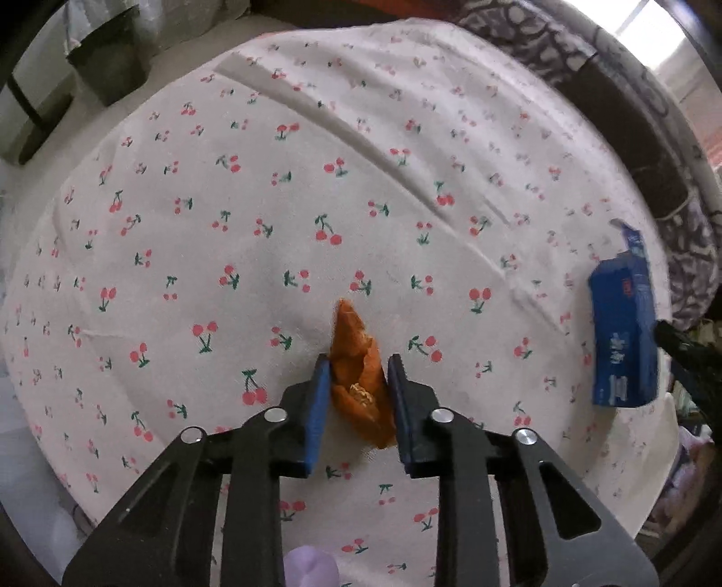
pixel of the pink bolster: Not visible.
